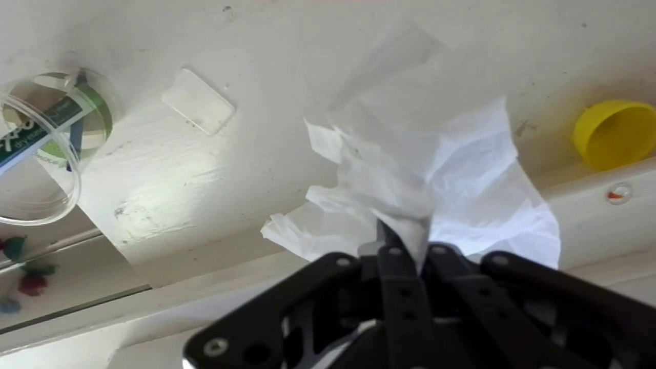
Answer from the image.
Question: Of the two, the tissue at 482,179 and the surface at 151,225, which is closest to the camera?
A: the surface at 151,225 B: the tissue at 482,179
Answer: B: the tissue at 482,179

Question: Of the two, the surface at 125,345 and the surface at 505,354, which is closest to the camera?
A: the surface at 505,354 B: the surface at 125,345
Answer: A: the surface at 505,354

Question: Of the two, the surface at 68,341 and the surface at 301,18, which is closest to the camera?
A: the surface at 301,18 B: the surface at 68,341
Answer: A: the surface at 301,18

Question: In three-dimensional space, how far apart are the tissue at 482,179 and the surface at 256,47?
A: 0.215 meters B: 0.118 meters
Answer: A: 0.215 meters

Question: What's the z-distance of the surface at 256,47 from the camera?
A: 0.293 meters B: 0.520 meters
Answer: A: 0.293 meters

